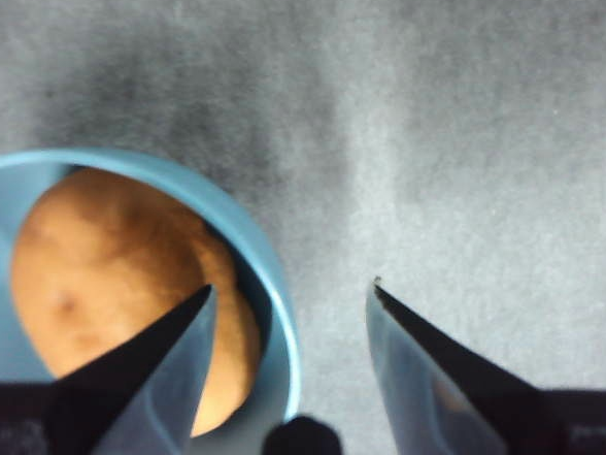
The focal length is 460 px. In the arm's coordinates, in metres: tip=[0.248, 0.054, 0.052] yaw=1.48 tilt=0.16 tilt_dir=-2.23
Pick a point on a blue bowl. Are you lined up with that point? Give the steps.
Blue bowl: at (1, 187)
Spot straight below the gripper: (296, 295)
Offset right in the image: about -0.081 m
Offset up in the image: about 0.030 m
Image right, in the arm's axes = (cos(yaw), sin(yaw)) = (cos(1.48), sin(1.48)) = (0.091, 0.996)
Image up, in the arm's axes = (-sin(yaw), cos(yaw)) = (-0.996, 0.091)
Move = offset right * image right + offset up * image up = -0.081 * (0.091, 0.996) + 0.030 * (-0.996, 0.091) = (-0.037, -0.078) m
Target = tip + move = (0.248, 0.054) + (-0.037, -0.078) = (0.211, -0.024) m
Length of the move = sqrt((-0.037)^2 + (-0.078)^2) = 0.086 m
Lined up (within 0.02 m)? 0.086 >= 0.02, so no
